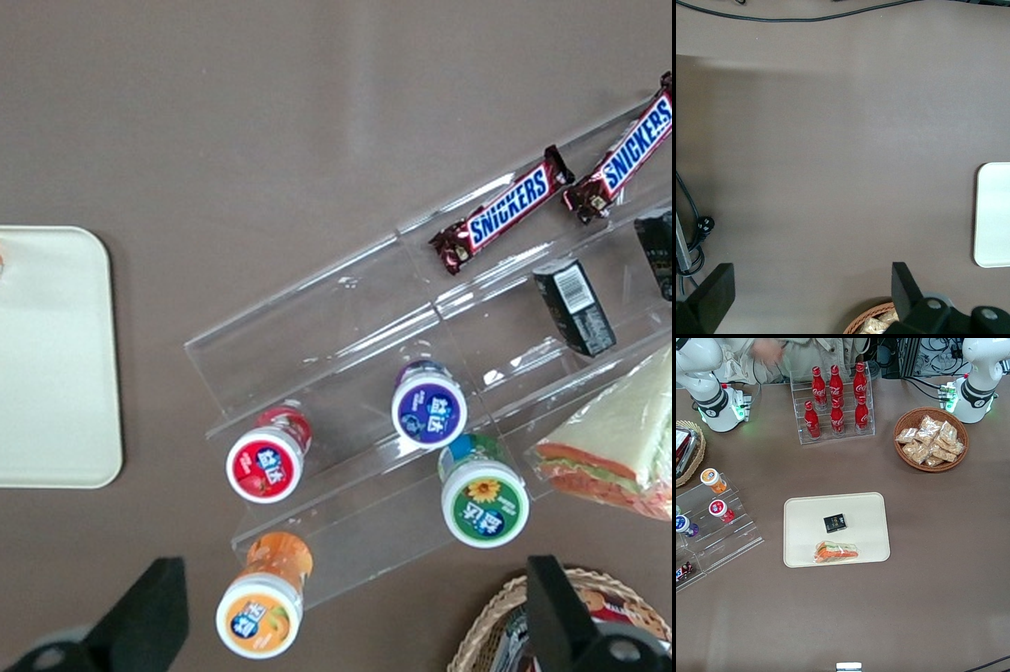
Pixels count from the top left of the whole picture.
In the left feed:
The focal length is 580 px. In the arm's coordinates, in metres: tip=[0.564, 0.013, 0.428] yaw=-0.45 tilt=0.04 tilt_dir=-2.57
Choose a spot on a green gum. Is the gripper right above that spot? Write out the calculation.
Green gum: pixel (485, 504)
Spot straight below the gripper: (398, 347)
Error right in the image ≈ 0.059 m
Error up in the image ≈ -0.071 m
Image right, in the arm's axes = (cos(yaw), sin(yaw)) = (cos(-0.45), sin(-0.45)) = (0.900, -0.435)
Image up, in the arm's axes = (-sin(yaw), cos(yaw)) = (0.435, 0.900)
Move = error right * image right + error up * image up = 0.059 * (0.900, -0.435) + (-0.071) * (0.435, 0.900) = (0.022, -0.090) m
Goal = tip + move = (0.564, 0.013) + (0.022, -0.090) = (0.586, -0.077) m
Distance to move = sqrt(0.022^2 + (-0.090)^2) = 0.093 m
Lined up (within 0.02 m)? 0.093 >= 0.02, so no
